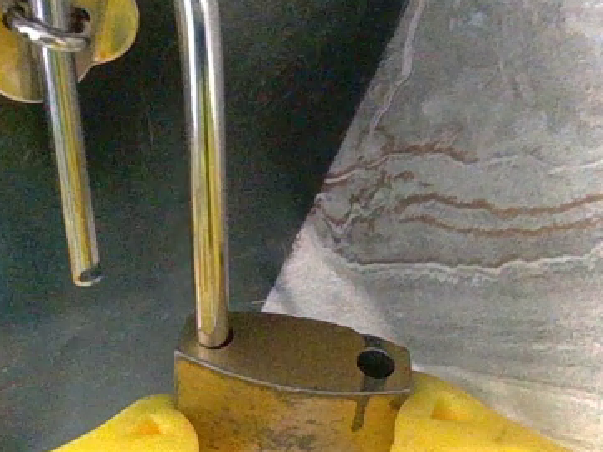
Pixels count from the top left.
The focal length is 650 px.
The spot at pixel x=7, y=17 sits 7 centimetres from the camera.
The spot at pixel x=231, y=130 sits 11 centimetres from the camera.
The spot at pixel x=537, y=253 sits 9 centimetres from the camera.
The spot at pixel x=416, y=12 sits 10 centimetres from the camera.
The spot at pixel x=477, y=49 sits 9 centimetres from the camera.
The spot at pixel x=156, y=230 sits 11 centimetres from the camera.
